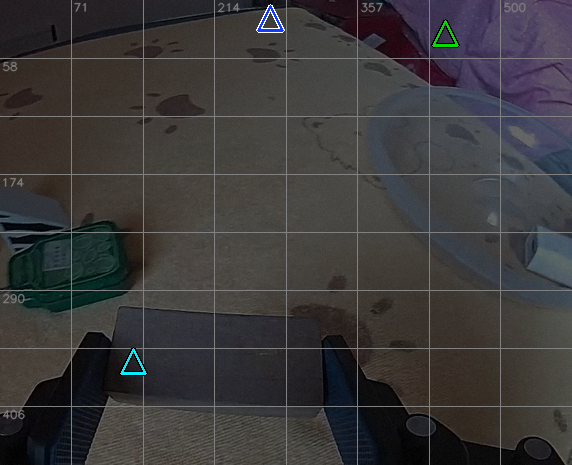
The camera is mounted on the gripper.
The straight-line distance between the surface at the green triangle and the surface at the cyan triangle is 138.1cm.
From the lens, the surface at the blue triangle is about 53.1cm away.
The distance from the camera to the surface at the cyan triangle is 10.6cm.
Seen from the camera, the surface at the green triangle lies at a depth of 118.0cm.
